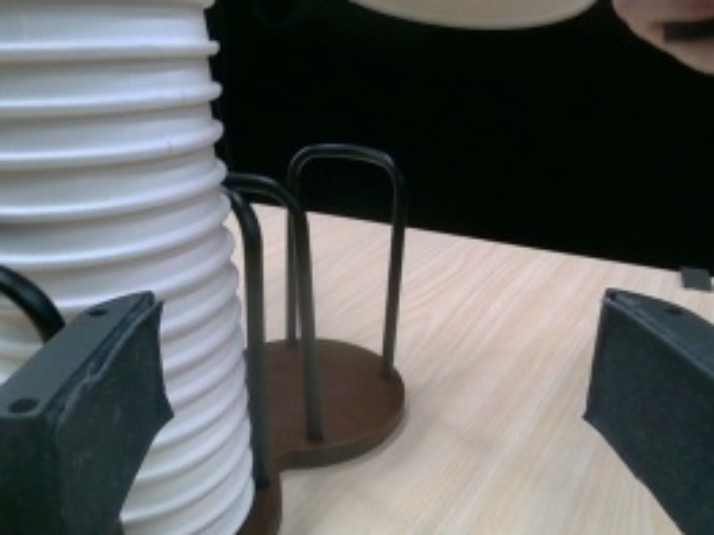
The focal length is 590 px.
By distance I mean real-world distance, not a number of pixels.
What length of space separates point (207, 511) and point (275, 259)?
13.54 inches

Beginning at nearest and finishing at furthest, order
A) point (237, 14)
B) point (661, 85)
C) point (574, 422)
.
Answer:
point (574, 422), point (661, 85), point (237, 14)

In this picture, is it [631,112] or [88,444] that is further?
[631,112]

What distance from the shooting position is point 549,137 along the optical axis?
3.097ft

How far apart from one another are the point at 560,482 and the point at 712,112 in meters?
0.701

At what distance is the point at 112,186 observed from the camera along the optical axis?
146mm

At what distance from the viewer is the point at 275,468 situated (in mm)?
246

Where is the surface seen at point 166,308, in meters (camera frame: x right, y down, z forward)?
(-0.054, 0.012, 0.164)

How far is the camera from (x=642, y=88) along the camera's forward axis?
836mm

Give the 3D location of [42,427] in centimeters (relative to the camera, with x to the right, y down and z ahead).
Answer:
(-3.4, 1.7, 6.1)

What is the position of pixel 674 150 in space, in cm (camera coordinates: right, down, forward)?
(42.7, -15.7, 82.5)

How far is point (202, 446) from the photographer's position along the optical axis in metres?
0.187

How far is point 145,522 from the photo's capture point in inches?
7.09

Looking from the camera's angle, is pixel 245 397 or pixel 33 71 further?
pixel 245 397

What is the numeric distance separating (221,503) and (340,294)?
26.3 centimetres

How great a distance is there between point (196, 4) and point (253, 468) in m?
0.167

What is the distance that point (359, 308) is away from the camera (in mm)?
433

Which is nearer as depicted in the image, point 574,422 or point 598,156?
point 574,422

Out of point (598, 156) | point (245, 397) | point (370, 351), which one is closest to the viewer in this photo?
point (245, 397)

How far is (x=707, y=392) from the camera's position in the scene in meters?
0.076

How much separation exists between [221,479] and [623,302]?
0.149 metres

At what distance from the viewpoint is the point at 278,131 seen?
4.928 ft

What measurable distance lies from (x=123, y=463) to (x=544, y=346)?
0.333 m
